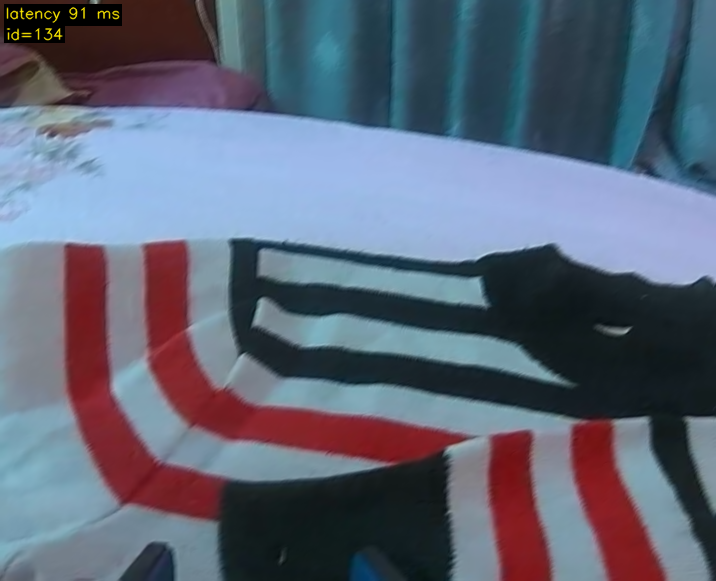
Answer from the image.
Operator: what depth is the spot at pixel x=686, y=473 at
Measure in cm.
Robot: 21.4 cm
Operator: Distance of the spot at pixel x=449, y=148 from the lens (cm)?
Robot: 45.2 cm
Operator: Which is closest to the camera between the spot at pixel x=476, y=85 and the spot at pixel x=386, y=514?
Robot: the spot at pixel x=386, y=514
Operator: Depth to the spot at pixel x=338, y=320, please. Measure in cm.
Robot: 28.0 cm
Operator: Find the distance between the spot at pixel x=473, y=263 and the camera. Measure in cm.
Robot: 31.7 cm
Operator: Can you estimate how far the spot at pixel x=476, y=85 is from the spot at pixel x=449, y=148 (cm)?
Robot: 101.5 cm
